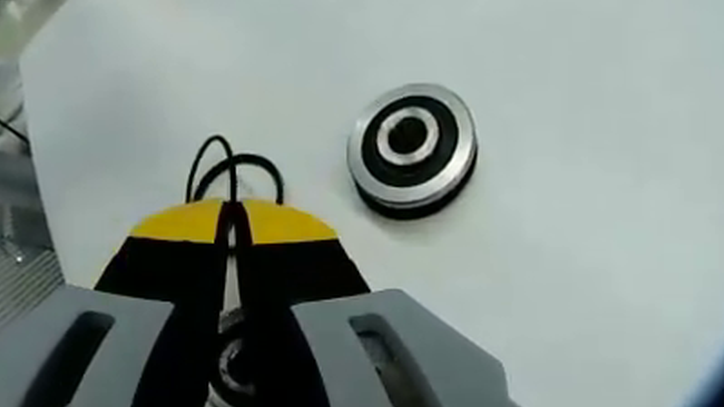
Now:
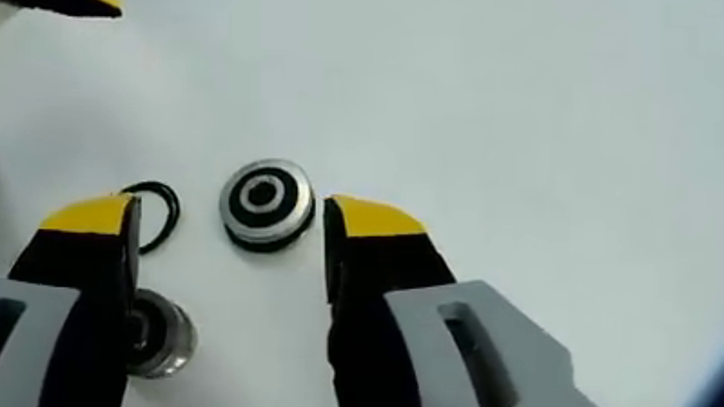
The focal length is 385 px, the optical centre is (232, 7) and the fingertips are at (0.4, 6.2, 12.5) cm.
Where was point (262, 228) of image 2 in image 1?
[413, 185]
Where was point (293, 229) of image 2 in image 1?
[456, 181]
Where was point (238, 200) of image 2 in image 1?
[375, 150]
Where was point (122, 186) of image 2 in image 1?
[207, 165]
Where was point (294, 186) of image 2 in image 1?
[451, 119]
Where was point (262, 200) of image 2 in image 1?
[409, 146]
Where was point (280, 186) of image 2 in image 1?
[431, 121]
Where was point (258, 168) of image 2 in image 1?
[395, 99]
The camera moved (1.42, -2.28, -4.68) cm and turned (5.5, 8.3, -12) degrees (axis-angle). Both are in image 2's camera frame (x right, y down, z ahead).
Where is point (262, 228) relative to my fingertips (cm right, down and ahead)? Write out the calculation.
Same point in image 1: (413, 185)
Lens distortion: too large to triangulate
Depth by eye ≈ 14.0 cm
Right of the camera ≈ 1.2 cm
Down from the camera ≈ 9.1 cm
Offset = (right, down, depth) − fingertips = (1.2, 9.1, 14.0) − (0.4, 6.2, 12.5) = (0.8, 2.9, 1.5) cm
Between the fingers? no
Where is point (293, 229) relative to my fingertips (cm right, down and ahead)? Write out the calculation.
Same point in image 1: (456, 181)
Lens distortion: too large to triangulate
Depth by eye ≈ 13.8 cm
Right of the camera ≈ 2.5 cm
Down from the camera ≈ 9.1 cm
Offset = (right, down, depth) − fingertips = (2.5, 9.1, 13.8) − (0.4, 6.2, 12.5) = (2.1, 2.9, 1.3) cm
Between the fingers? no
